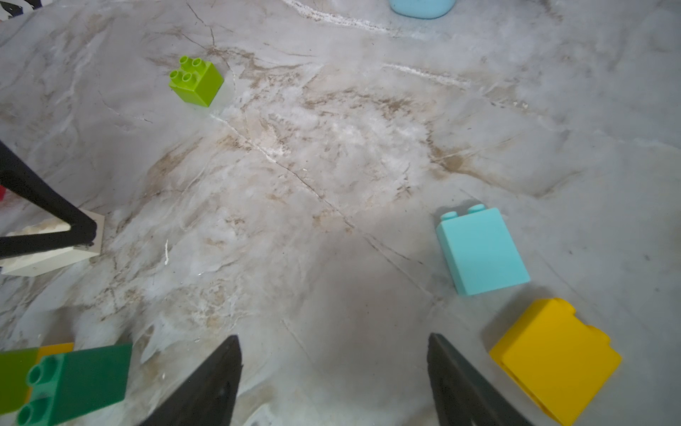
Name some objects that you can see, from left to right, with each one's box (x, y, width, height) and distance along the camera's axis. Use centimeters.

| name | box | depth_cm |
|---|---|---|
| dark green toy block | [17, 344, 115, 82] | 12.7 |
| lime green toy block | [169, 56, 55, 51] | 20.8 |
| blue plastic object | [436, 204, 95, 91] | 12.7 |
| yellow toy block | [489, 298, 132, 128] | 10.7 |

